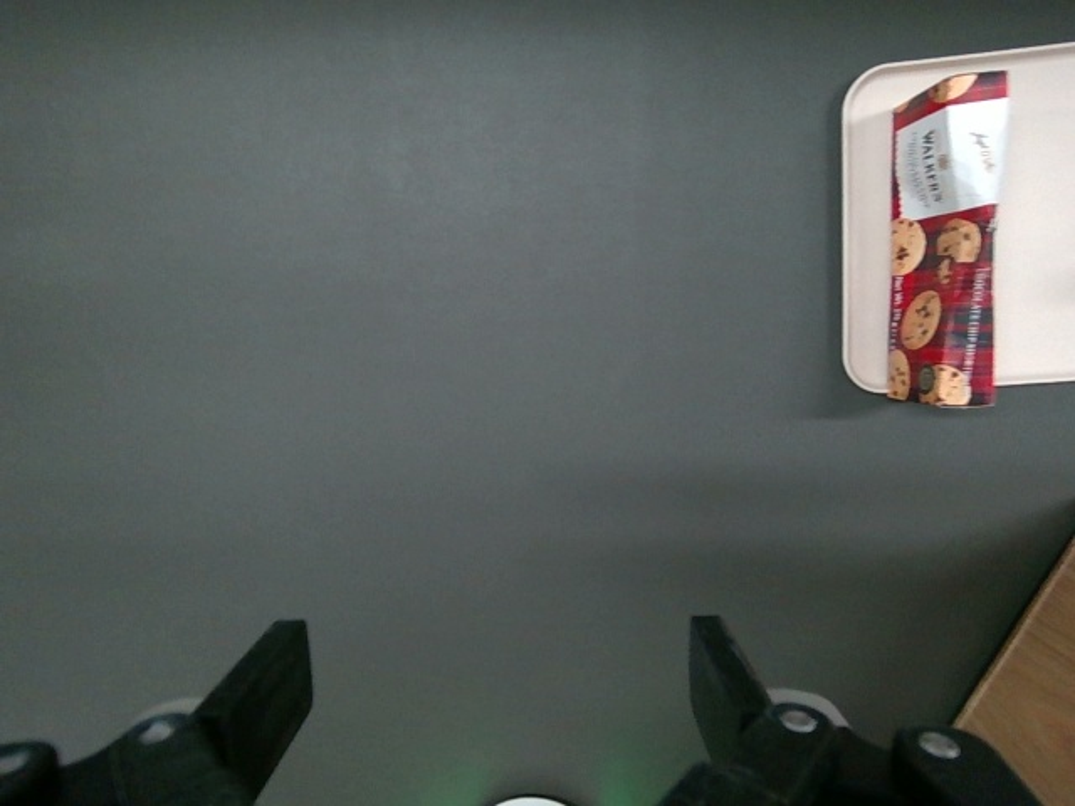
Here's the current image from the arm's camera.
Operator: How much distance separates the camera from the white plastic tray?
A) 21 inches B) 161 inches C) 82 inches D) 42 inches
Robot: A)
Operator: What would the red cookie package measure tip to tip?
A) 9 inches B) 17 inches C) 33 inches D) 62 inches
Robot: A)
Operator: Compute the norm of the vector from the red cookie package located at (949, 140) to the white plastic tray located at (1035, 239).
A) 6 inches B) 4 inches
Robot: A)
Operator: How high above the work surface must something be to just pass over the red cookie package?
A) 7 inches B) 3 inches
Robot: B)
